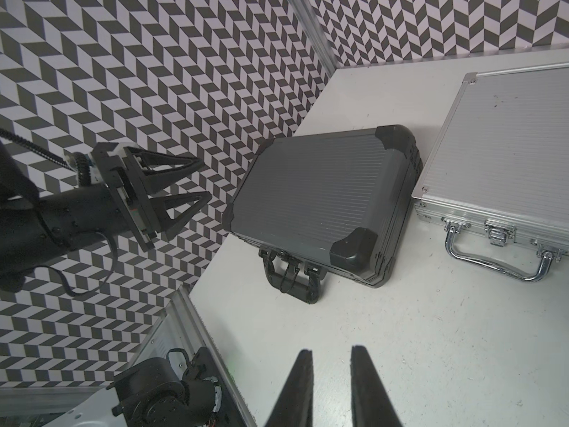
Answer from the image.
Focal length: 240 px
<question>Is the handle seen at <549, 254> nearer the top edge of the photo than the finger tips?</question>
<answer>Yes.</answer>
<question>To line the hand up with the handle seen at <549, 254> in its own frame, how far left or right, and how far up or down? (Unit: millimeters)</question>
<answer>Right by 246 millimeters, down by 53 millimeters.</answer>
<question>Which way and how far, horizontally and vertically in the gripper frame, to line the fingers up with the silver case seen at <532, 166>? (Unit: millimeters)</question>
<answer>Right by 231 millimeters, up by 22 millimeters.</answer>
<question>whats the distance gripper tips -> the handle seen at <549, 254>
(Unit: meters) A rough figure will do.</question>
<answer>0.29 meters.</answer>
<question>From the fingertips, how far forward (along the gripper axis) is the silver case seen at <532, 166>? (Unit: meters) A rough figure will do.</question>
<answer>0.19 meters.</answer>
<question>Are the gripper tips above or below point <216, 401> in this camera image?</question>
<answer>Above.</answer>
